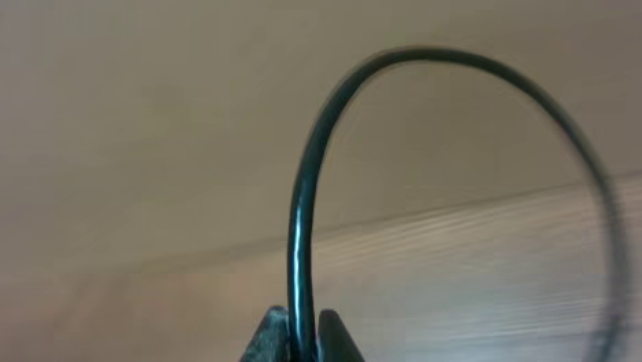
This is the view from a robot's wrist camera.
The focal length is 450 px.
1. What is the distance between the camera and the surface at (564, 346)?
Roughly 0.462 m.
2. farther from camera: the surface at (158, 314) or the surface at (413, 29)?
The surface at (158, 314).
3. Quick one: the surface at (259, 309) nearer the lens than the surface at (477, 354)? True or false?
False.
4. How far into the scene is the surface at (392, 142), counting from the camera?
Roughly 0.477 m.
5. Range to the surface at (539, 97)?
Roughly 0.430 m.
